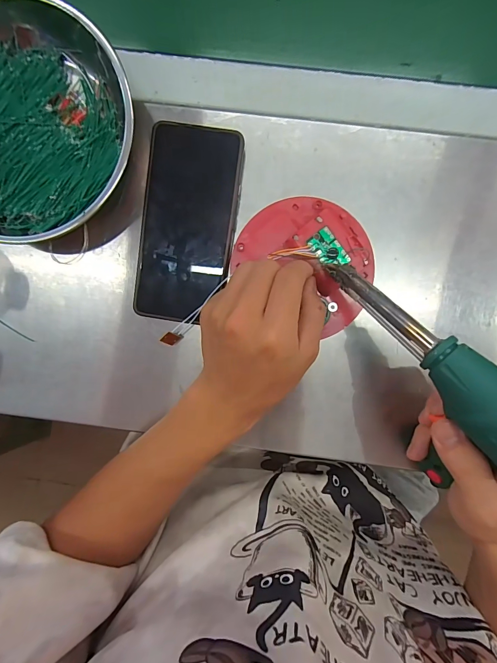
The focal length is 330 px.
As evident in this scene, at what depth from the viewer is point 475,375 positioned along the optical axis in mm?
187

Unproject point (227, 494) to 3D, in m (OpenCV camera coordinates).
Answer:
(-0.021, 0.163, 0.332)

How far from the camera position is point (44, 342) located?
12.38 inches

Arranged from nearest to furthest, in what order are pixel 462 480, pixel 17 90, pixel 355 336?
pixel 462 480 → pixel 17 90 → pixel 355 336

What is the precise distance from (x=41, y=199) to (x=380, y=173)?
0.29 metres

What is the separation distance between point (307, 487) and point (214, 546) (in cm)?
10.9

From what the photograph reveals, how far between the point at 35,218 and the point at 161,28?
44.54 inches

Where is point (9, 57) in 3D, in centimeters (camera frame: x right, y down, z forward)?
(-20.2, -23.1, 28.1)

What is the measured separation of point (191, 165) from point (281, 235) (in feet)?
0.32

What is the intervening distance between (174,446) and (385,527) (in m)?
0.26

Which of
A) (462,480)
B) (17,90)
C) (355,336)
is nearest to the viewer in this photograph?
(462,480)

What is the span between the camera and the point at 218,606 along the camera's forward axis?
21.8 cm

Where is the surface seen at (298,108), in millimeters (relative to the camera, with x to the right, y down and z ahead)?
(44, -197, 293)

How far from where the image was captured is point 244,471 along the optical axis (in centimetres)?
36.2

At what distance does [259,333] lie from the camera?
0.707 ft

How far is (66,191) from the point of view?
0.915 feet

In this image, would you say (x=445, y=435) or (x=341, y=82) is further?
(x=341, y=82)

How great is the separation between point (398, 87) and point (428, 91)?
0.03m

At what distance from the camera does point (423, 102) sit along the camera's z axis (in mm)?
284

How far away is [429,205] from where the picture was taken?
29.2 cm

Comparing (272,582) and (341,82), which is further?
(341,82)

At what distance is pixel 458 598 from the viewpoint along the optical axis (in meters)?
0.28

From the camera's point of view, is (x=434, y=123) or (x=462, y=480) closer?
(x=462, y=480)
